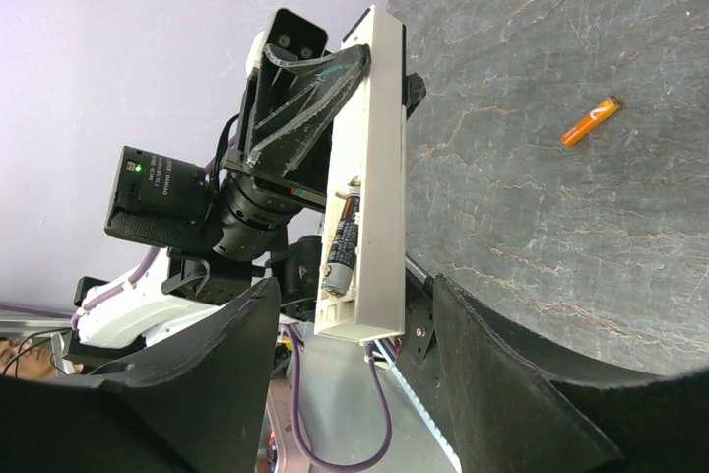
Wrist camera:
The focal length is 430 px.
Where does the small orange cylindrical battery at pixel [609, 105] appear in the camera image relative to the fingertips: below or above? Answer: above
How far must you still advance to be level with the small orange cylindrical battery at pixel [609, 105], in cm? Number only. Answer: 16.4
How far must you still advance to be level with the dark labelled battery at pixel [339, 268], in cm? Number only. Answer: 0.6
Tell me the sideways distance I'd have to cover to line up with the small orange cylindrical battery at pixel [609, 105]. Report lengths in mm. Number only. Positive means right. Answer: 168
